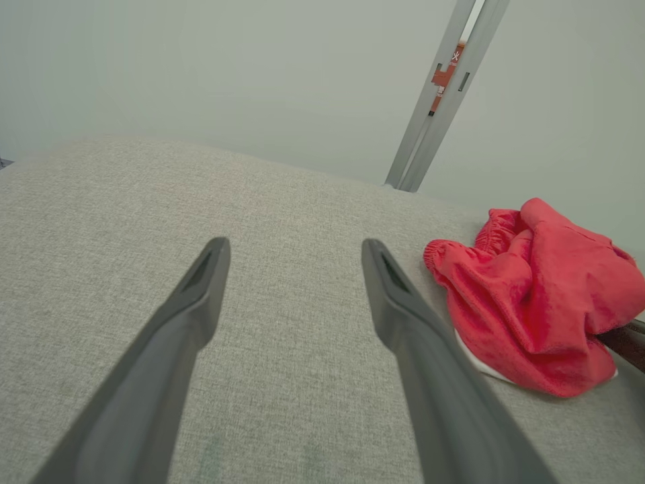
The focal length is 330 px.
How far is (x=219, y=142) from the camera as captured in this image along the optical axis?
717mm

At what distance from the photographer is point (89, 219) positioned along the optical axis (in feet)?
0.823

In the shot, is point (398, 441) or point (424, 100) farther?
point (424, 100)

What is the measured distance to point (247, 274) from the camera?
244 mm

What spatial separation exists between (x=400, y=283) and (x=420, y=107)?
0.676 m

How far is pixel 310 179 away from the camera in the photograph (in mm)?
408

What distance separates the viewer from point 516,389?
0.754 feet

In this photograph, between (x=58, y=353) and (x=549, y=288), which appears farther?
(x=549, y=288)

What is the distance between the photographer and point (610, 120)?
0.682 m

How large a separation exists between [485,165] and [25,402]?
2.671 ft

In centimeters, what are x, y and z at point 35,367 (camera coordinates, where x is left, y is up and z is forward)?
(15.3, -6.8, 15.8)

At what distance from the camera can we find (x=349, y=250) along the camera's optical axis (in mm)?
300

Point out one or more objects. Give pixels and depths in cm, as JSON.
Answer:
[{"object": "garment", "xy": [534, 303], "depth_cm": 24.1}, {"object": "metal post", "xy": [440, 95], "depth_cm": 66.4}]

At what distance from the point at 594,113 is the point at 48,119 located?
117.1cm

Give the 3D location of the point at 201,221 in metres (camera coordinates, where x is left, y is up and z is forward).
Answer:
(0.107, 0.018, 0.279)

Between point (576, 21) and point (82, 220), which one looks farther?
point (576, 21)

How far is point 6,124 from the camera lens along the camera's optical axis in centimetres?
68.1

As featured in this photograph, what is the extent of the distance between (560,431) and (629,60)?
0.729 meters
